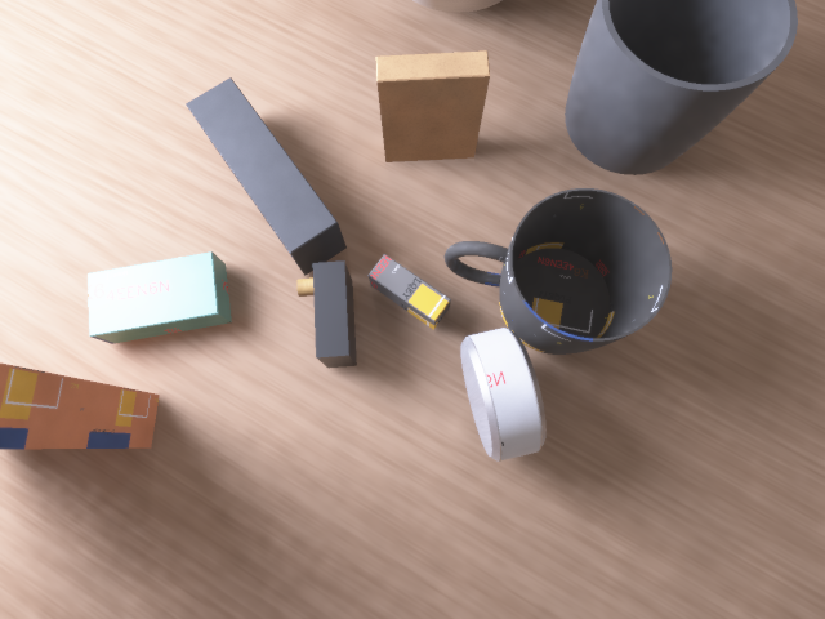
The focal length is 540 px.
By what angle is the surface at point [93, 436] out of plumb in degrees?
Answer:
roughly 0°
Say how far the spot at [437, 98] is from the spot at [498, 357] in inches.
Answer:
roughly 7.3 inches
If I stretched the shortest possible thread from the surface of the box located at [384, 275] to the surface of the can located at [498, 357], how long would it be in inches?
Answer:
roughly 1.1 inches
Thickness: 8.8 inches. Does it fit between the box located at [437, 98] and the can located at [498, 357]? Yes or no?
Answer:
no
